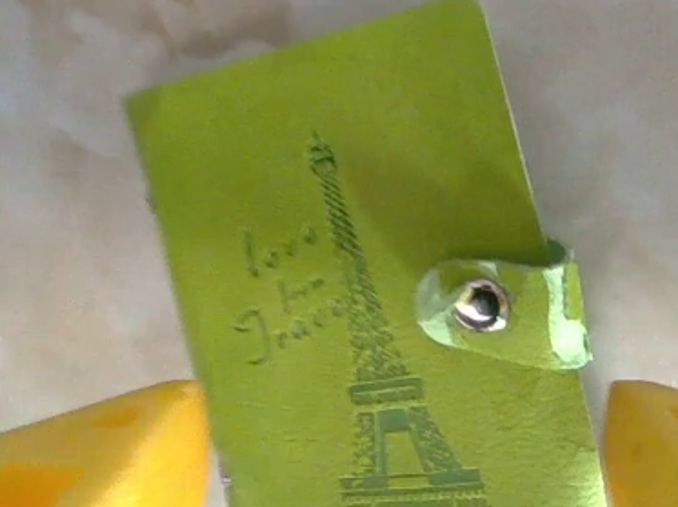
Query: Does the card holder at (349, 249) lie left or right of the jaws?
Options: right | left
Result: left
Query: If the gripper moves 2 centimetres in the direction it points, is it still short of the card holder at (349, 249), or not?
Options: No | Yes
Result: Yes
